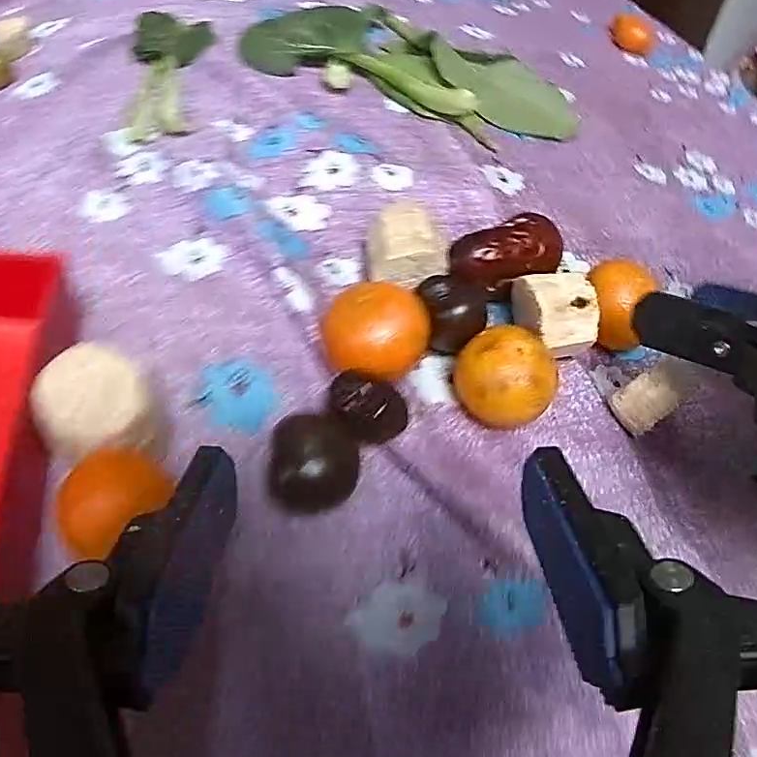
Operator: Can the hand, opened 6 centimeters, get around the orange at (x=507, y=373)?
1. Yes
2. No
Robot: 1. Yes
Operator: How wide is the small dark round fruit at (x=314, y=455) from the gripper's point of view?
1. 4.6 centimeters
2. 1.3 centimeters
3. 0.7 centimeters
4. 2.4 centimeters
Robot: 4. 2.4 centimeters
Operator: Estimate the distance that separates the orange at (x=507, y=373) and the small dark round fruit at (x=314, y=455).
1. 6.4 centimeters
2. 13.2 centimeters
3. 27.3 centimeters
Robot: 1. 6.4 centimeters
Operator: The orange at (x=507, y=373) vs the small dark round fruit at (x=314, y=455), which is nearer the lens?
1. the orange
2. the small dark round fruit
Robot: 2. the small dark round fruit
